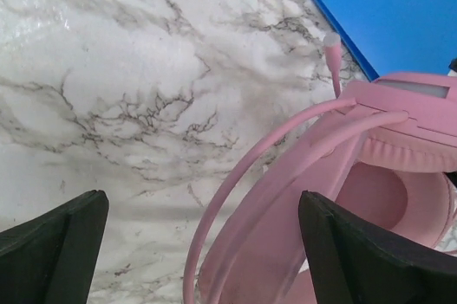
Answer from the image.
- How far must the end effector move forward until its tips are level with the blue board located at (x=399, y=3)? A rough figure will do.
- 0.25 metres
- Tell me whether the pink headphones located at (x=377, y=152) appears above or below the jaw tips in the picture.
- above
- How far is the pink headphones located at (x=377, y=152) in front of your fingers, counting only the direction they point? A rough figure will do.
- 0.03 metres
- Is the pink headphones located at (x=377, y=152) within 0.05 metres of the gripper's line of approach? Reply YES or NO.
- NO
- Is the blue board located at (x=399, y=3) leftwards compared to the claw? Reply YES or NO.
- NO
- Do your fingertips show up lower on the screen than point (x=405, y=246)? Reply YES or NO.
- NO
